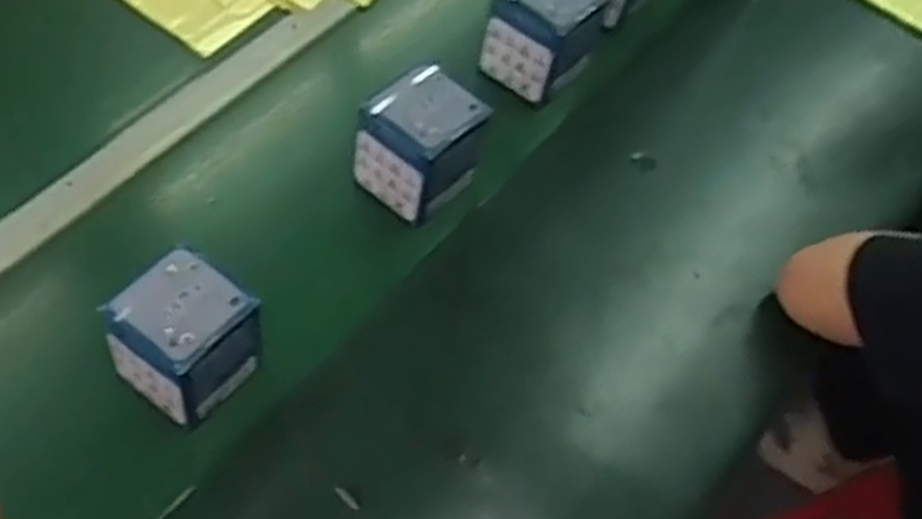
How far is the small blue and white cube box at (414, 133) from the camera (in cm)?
84.7
